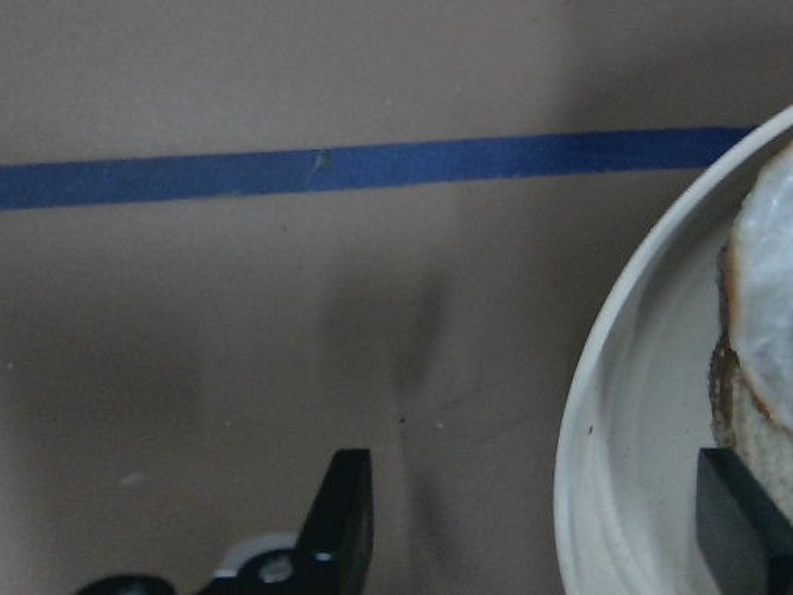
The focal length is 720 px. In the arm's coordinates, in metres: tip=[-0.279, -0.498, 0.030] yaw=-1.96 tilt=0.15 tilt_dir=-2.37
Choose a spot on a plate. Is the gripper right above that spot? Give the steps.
Plate: pixel (637, 415)
Spot straight below the gripper: (507, 426)
Error right in the picture ≈ 0.032 m
Error up in the picture ≈ 0.004 m
Picture right, in the arm's axes = (cos(yaw), sin(yaw)) = (cos(-1.96), sin(-1.96)) = (-0.379, -0.925)
Picture up, in the arm's axes = (-sin(yaw), cos(yaw)) = (0.925, -0.379)
Move = error right * picture right + error up * picture up = 0.032 * (-0.379, -0.925) + 0.004 * (0.925, -0.379) = (-0.008, -0.031) m
Target = tip + move = (-0.279, -0.498) + (-0.008, -0.031) = (-0.287, -0.529) m
Distance to move = sqrt((-0.008)^2 + (-0.031)^2) = 0.032 m
Lined up (within 0.02 m)? 0.032 >= 0.02, so no
